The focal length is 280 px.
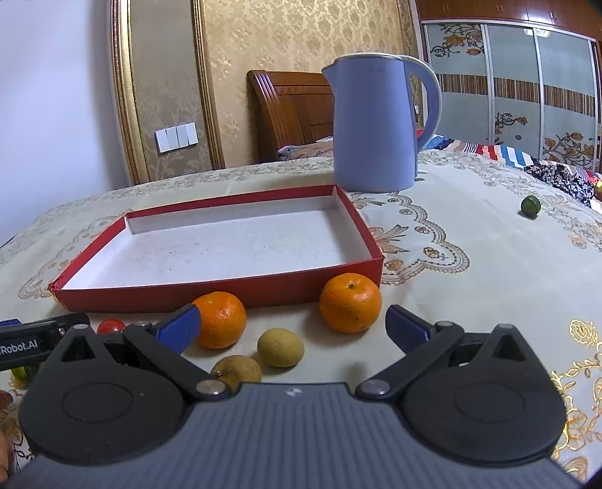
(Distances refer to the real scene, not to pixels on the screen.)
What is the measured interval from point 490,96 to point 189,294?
3.640 meters

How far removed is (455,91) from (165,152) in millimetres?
3353

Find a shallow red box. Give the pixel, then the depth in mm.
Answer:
(225, 244), 324 mm

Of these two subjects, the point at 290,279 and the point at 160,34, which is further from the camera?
the point at 160,34

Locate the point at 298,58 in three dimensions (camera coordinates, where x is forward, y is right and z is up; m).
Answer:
(1.379, 0.024, 1.041)

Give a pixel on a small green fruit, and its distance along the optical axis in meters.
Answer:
(531,206), 0.304 meters

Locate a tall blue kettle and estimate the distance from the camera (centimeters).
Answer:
[376,120], 40.3 centimeters

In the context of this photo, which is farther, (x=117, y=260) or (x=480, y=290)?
(x=117, y=260)

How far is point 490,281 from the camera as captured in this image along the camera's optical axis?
0.209 metres

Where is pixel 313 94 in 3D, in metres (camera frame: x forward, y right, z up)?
(1.413, 0.107, 0.800)

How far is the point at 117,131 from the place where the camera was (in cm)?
87.0

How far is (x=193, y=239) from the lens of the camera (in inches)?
13.57

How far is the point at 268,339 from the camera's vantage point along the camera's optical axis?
0.166m

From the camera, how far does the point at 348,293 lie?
0.181 m

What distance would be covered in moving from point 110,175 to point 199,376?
1.153m

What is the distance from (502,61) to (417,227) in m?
3.460

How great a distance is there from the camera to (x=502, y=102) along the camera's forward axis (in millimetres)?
2284

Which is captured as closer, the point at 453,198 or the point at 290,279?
the point at 290,279

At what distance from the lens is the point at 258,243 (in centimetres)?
31.5

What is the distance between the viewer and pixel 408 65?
38.2 centimetres
